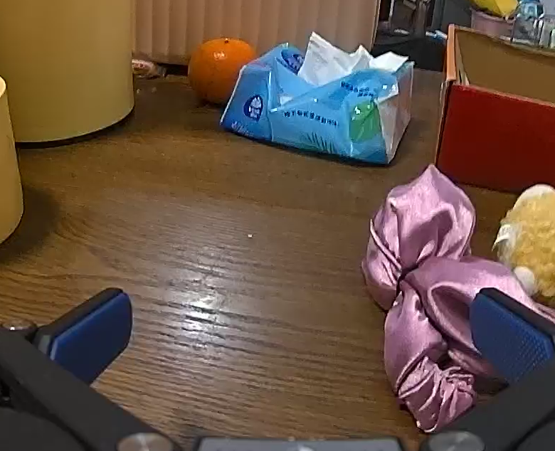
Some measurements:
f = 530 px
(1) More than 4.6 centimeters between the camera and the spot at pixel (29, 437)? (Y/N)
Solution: Y.
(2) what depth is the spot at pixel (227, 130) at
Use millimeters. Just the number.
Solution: 404
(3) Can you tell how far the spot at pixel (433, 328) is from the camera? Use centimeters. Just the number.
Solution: 19.1
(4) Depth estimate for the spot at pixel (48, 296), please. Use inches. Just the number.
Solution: 9.2
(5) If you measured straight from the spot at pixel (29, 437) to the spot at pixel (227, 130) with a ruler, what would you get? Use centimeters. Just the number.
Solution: 35.8
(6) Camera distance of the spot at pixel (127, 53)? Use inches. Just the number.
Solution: 15.3
